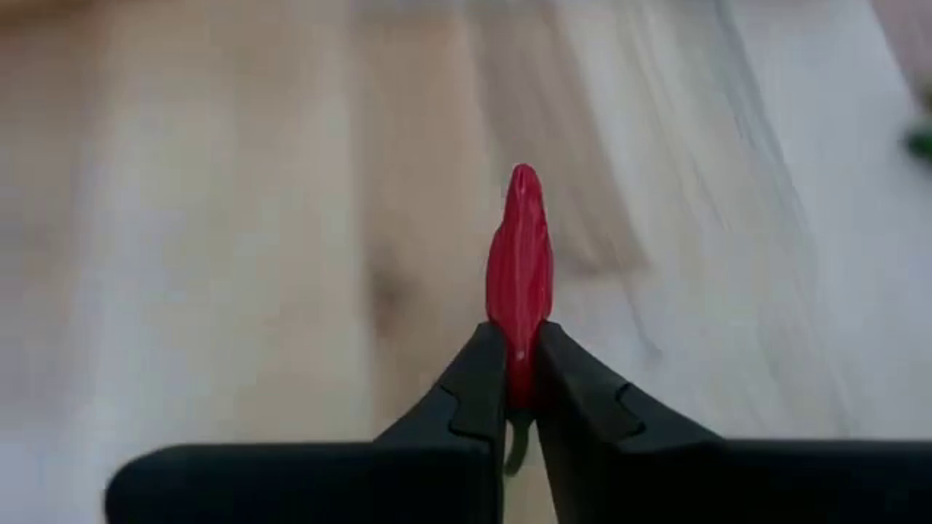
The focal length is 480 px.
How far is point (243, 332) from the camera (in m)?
0.14
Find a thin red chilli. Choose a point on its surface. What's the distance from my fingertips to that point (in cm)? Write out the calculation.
Where the fingertips would meet: at (517, 345), depth ≈ 10.9 cm
Thin red chilli: at (520, 253), depth ≈ 10.6 cm
Forward = object depth - fingertip depth = 10.6 - 10.9 = -0.3 cm
Right of the fingertips ≈ 0.0 cm
Down from the fingertips ≈ -2.1 cm
Distance = √(forward² + right² + down²) = √((-0.3)² + 0.0² + (-2.1)²) = 2.1 cm
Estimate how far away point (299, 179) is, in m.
0.15
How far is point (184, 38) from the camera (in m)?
0.17
